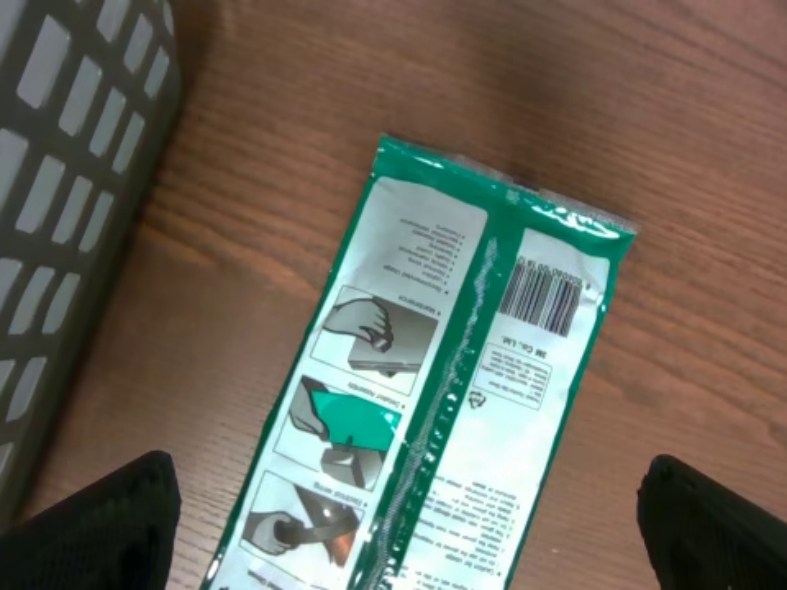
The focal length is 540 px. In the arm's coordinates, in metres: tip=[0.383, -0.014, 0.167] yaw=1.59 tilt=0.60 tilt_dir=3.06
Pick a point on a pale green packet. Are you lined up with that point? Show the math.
Pale green packet: at (413, 428)
Where the gripper would land, going straight down: (385, 411)
Offset right in the picture ~ 0.013 m
Offset up in the picture ~ -0.008 m
Picture right, in the arm's axes = (cos(yaw), sin(yaw)) = (cos(1.59), sin(1.59)) = (-0.019, 1.000)
Picture up, in the arm's axes = (-sin(yaw), cos(yaw)) = (-1.000, -0.019)
Move = offset right * picture right + offset up * picture up = 0.013 * (-0.019, 1.000) + (-0.008) * (-1.000, -0.019) = (0.008, 0.013) m
Goal = tip + move = (0.383, -0.014) + (0.008, 0.013) = (0.391, -0.001) m
Distance to move = sqrt(0.008**2 + 0.013**2) = 0.015 m
Lined up (within 0.02 m)? 0.015 < 0.02, so yes
